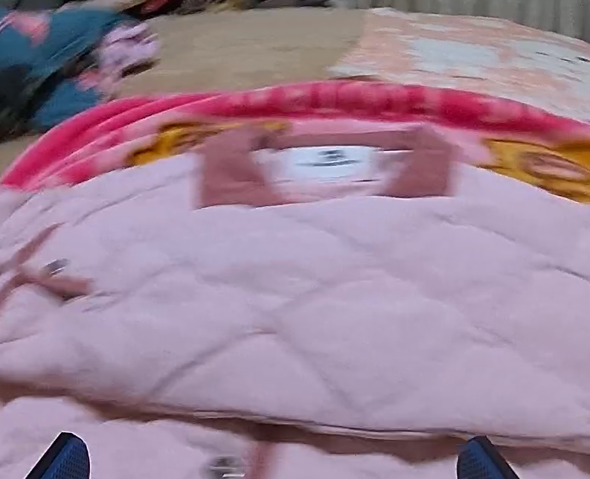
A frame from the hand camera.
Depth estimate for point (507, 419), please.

It's about 173 millimetres away.

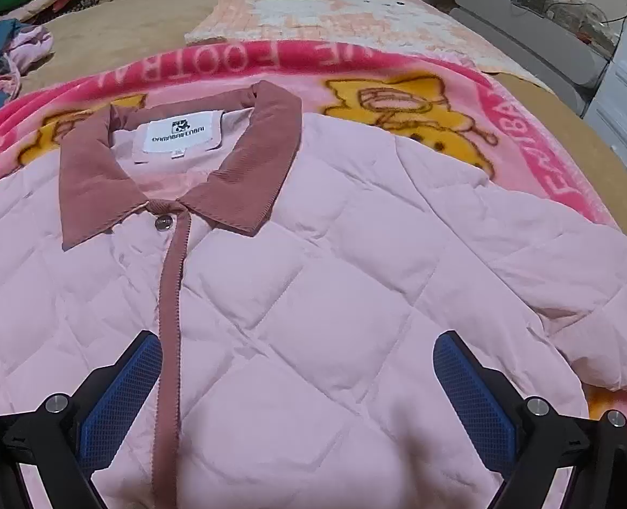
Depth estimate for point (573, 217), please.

It's about 236 millimetres away.

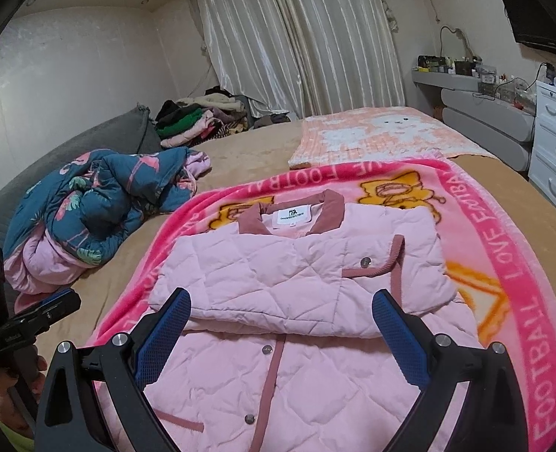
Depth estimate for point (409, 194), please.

It's about 467 millimetres away.

